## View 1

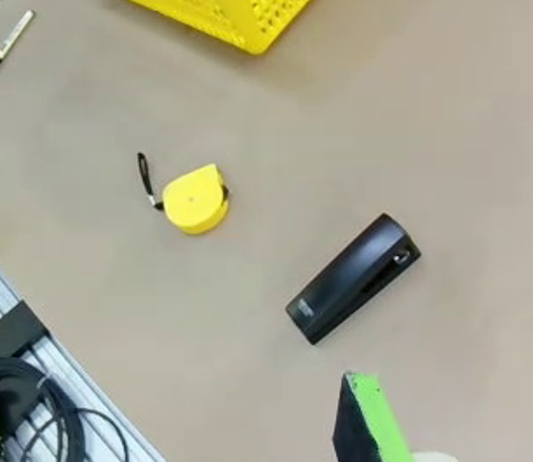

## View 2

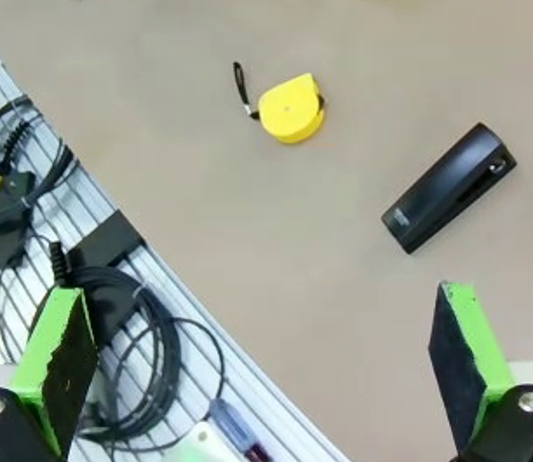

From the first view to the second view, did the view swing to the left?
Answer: Yes.
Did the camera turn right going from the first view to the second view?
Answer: No.
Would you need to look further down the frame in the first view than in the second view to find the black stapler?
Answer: Yes.
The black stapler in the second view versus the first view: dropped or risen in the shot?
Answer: Risen.
